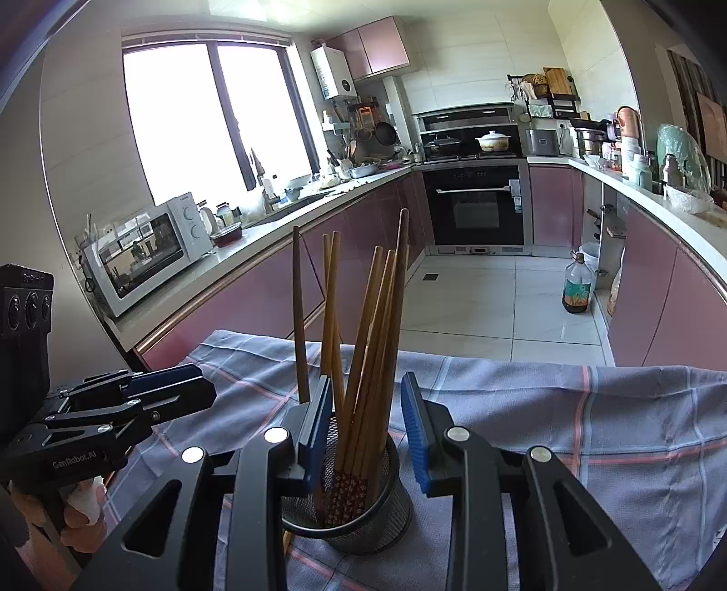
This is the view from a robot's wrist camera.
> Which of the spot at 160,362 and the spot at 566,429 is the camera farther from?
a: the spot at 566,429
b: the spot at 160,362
b: the spot at 160,362
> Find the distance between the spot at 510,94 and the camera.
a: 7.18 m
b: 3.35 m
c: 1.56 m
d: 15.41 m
c: 1.56 m
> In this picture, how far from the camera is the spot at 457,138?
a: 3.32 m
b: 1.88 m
b: 1.88 m
